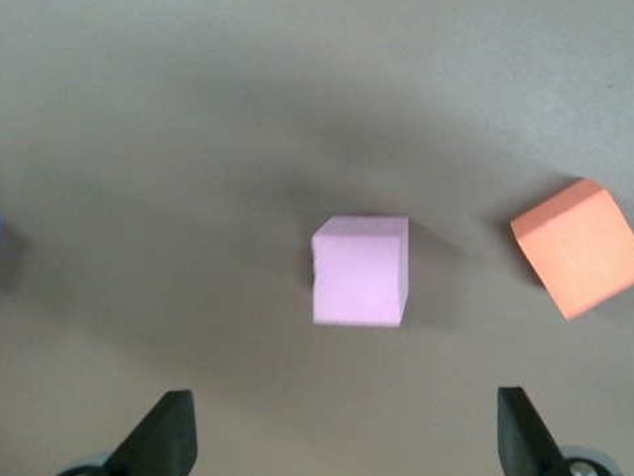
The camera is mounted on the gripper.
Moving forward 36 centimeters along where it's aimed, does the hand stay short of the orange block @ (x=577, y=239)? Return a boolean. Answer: False
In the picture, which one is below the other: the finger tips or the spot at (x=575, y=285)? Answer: The finger tips.
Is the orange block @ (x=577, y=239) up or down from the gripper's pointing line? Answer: Up.
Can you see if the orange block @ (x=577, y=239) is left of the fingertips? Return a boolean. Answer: False
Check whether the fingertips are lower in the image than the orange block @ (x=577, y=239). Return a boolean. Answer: True.
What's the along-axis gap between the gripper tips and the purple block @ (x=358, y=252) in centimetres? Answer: About 17.2 centimeters.
